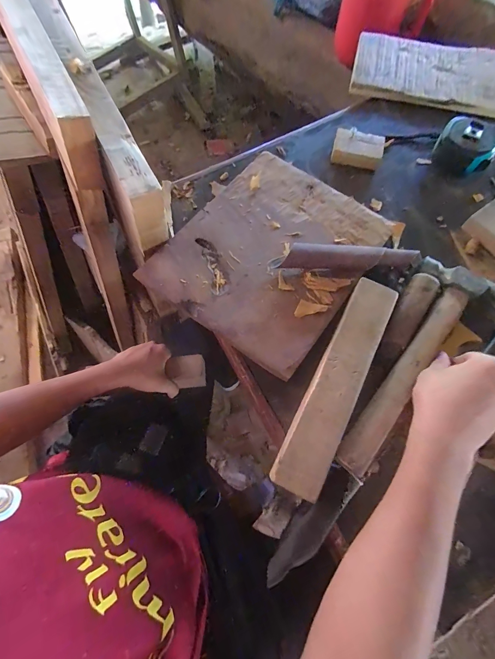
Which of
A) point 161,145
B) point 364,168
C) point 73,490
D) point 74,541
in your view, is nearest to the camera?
point 74,541

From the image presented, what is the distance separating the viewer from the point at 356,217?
0.417 m

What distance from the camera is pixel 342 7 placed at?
2.473ft

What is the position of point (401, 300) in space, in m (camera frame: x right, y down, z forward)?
(0.187, -0.035, 0.380)

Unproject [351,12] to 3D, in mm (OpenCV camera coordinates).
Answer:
(247, -754, 745)

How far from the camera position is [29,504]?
0.246 meters

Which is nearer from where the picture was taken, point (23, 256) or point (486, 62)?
point (486, 62)

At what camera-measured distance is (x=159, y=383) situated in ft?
1.634

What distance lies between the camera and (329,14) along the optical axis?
0.798 metres

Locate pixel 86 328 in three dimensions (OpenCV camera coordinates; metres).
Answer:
(-0.452, -0.002, 0.883)

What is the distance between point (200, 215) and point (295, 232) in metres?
0.129

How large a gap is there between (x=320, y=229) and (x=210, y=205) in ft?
0.501

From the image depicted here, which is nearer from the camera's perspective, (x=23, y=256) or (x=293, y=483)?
(x=293, y=483)

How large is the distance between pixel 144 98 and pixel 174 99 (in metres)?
0.148

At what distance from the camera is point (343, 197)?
427 millimetres

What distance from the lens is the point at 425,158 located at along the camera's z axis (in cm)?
47.6

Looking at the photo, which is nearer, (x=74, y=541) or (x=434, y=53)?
(x=74, y=541)

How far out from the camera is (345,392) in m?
0.330

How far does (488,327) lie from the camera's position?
38.9 cm

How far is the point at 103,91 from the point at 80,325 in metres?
0.635

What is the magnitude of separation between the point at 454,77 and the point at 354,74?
0.161 meters

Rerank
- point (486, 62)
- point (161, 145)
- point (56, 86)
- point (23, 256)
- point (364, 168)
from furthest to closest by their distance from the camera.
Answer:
point (161, 145)
point (23, 256)
point (486, 62)
point (364, 168)
point (56, 86)

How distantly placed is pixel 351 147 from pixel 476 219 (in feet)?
0.657
